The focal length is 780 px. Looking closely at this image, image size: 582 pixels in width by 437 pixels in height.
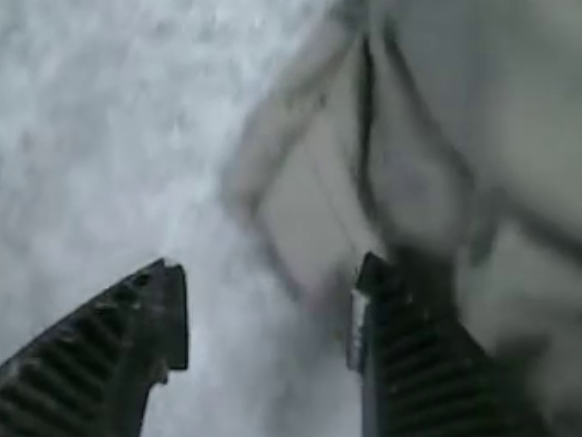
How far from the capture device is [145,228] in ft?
0.463

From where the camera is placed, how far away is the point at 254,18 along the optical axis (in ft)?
0.411

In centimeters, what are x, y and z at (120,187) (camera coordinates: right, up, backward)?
(-3.0, 0.5, -13.7)

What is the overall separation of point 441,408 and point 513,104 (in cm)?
4.7

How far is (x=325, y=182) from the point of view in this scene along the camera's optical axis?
0.134 metres

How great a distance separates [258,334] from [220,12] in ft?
0.205

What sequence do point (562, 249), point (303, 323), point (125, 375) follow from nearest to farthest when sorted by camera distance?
1. point (125, 375)
2. point (562, 249)
3. point (303, 323)

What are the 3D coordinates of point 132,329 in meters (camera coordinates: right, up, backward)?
(-0.023, -0.016, -0.115)

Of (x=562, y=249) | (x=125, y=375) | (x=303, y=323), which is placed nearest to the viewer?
(x=125, y=375)

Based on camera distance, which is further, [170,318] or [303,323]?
[303,323]

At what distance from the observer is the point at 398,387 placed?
10.5 centimetres

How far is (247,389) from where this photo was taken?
15.8 centimetres

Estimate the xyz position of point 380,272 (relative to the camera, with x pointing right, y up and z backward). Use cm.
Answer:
(1.5, -0.9, -13.0)

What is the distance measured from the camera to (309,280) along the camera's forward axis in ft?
0.476

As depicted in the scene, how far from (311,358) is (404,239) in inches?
1.34

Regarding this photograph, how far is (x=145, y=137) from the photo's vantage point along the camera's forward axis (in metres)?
0.133

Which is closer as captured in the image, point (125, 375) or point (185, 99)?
point (125, 375)

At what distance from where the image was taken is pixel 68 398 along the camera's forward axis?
0.325 feet

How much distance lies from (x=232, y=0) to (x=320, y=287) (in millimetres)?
55

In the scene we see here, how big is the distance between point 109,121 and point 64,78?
0.010 m

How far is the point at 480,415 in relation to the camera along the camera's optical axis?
100mm

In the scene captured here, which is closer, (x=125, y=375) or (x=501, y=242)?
(x=125, y=375)

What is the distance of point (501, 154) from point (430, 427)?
4.4 cm
